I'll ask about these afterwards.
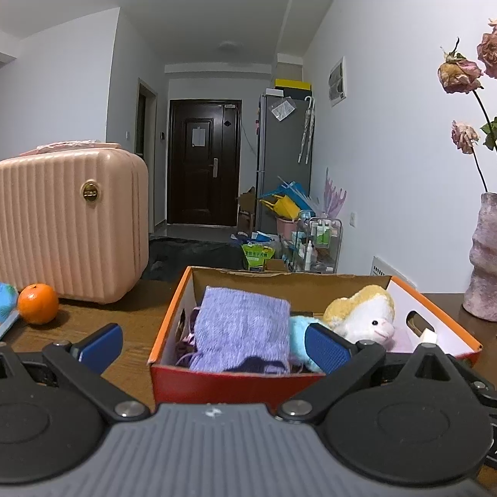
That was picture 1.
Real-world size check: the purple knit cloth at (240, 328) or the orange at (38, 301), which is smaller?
The orange.
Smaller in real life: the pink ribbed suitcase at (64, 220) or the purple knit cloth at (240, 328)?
The purple knit cloth.
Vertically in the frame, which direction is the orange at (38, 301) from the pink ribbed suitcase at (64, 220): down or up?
Down.
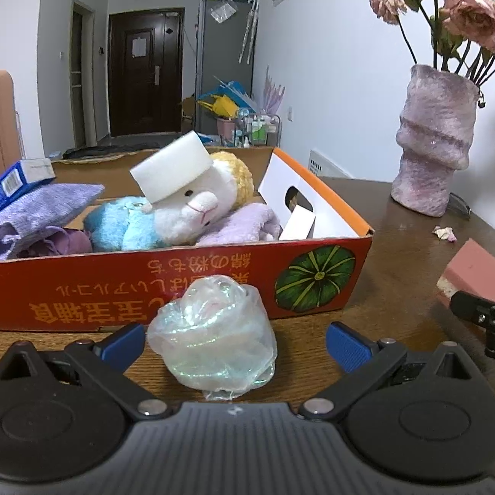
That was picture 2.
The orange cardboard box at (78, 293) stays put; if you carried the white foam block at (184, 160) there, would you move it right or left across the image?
Left.
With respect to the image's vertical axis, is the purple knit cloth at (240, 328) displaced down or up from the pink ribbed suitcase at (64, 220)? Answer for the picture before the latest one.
Down.
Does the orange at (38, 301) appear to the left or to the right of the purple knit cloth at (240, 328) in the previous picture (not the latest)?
Left.
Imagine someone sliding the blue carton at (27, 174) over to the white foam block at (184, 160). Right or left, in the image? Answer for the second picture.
Right.
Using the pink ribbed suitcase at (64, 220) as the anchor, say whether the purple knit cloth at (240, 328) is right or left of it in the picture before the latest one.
Right.
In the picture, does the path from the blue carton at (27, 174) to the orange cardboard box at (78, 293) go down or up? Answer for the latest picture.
Down.
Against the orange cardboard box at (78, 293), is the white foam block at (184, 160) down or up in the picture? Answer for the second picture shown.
Up.
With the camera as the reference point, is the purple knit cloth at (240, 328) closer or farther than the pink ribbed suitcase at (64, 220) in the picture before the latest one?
Closer.
